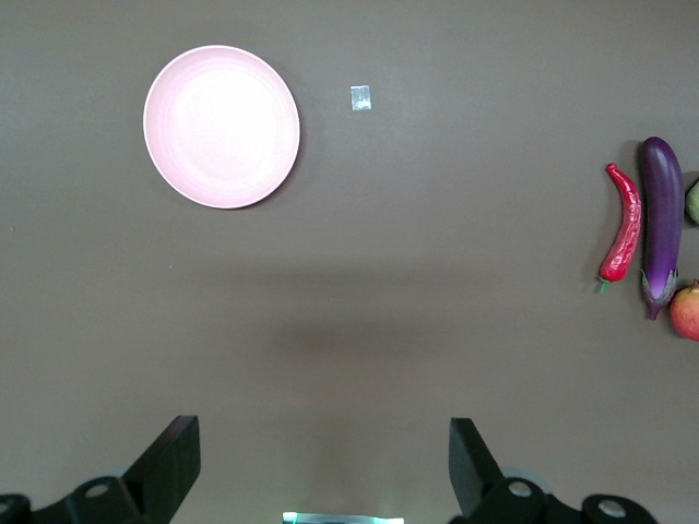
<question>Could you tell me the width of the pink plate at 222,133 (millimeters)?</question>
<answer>198mm</answer>
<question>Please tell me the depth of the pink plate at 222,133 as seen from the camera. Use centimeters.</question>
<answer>55.0cm</answer>
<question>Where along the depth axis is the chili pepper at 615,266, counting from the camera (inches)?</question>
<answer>22.3in</answer>
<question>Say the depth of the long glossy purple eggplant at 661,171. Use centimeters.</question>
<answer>53.5cm</answer>
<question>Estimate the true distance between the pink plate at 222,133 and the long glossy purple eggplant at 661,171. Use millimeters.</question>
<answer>566mm</answer>
